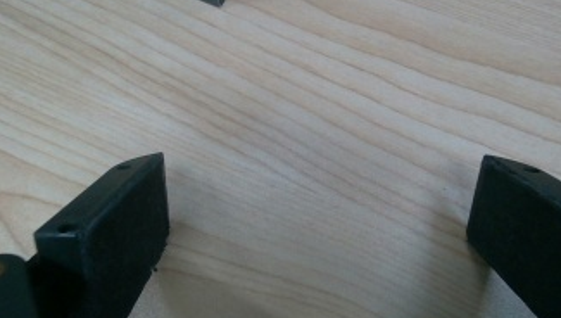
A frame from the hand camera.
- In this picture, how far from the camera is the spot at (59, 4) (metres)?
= 0.143
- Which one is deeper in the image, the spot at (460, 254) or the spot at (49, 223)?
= spot at (460, 254)
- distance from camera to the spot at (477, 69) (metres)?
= 0.127
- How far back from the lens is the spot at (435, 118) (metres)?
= 0.118
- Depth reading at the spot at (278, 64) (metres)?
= 0.129
